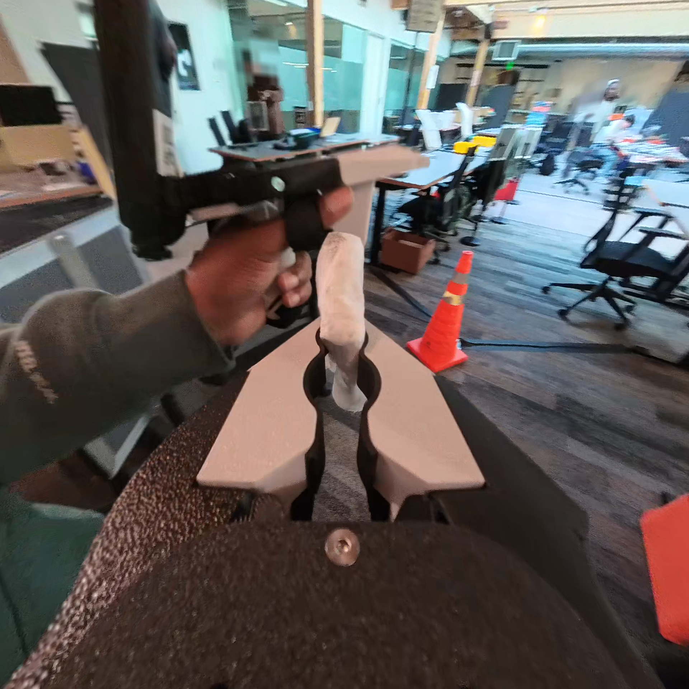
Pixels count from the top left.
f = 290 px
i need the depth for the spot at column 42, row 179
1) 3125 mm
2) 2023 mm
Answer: 2) 2023 mm
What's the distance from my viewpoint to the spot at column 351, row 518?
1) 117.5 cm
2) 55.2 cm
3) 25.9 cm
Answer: 1) 117.5 cm
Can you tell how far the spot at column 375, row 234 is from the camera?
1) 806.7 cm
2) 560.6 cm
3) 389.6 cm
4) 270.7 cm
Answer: 4) 270.7 cm
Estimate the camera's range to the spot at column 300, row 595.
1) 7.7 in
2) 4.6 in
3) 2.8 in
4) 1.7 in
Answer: 4) 1.7 in
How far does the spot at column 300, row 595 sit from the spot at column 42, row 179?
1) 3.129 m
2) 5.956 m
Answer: 1) 3.129 m
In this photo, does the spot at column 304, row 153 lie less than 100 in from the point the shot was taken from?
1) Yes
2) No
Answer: 2) No
